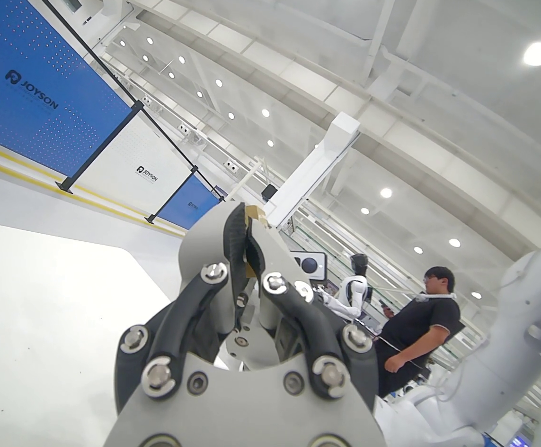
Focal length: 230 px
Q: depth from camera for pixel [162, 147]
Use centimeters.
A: 275.8 cm
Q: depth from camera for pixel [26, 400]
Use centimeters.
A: 19.5 cm
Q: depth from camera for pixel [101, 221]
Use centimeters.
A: 213.0 cm
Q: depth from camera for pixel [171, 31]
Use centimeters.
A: 594.1 cm
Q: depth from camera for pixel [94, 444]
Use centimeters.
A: 21.7 cm
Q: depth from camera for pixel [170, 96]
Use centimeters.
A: 649.2 cm
